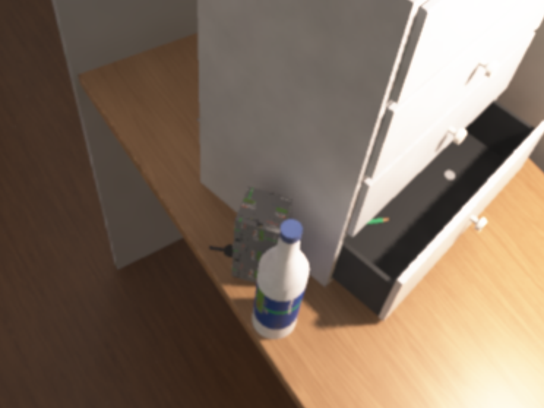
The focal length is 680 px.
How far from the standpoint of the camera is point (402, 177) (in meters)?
1.087

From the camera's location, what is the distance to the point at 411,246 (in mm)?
1262

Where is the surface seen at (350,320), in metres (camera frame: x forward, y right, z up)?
(1.186, 0.138, -0.206)

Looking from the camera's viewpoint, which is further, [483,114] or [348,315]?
[483,114]

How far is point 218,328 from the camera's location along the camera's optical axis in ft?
6.804

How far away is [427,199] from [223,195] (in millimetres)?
403

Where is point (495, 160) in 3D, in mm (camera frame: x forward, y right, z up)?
(1395, 473, 93)

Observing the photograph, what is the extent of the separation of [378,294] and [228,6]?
530mm

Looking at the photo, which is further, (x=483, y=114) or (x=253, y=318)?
(x=483, y=114)

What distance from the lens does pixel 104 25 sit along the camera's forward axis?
1.386 meters

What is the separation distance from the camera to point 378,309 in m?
1.167

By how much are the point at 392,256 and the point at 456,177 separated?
246mm

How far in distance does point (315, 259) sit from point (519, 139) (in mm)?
511

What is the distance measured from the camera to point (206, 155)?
1234 millimetres

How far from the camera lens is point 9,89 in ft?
8.256

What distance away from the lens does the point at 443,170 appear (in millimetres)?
1369

